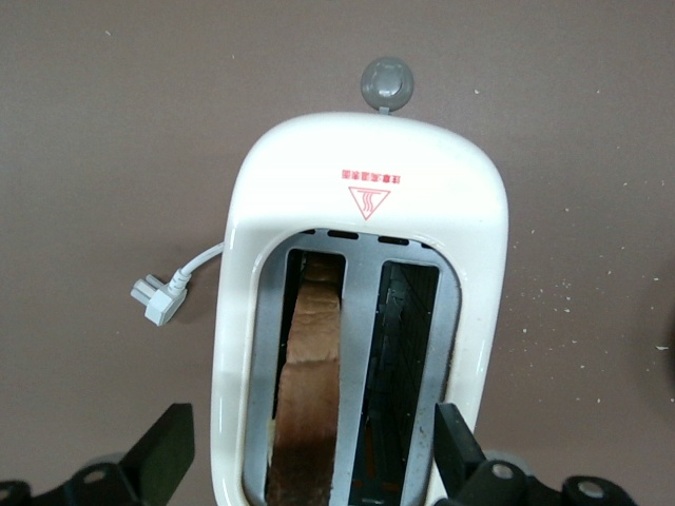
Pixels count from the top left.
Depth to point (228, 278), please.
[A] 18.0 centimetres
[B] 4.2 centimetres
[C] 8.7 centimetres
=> A
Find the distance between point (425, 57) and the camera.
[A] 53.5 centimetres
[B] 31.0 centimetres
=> B
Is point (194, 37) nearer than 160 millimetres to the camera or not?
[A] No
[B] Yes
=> A
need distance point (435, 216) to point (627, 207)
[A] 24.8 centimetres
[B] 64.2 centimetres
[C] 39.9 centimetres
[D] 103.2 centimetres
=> A
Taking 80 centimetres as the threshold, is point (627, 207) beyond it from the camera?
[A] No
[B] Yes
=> A
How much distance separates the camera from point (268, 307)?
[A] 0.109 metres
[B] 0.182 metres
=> B
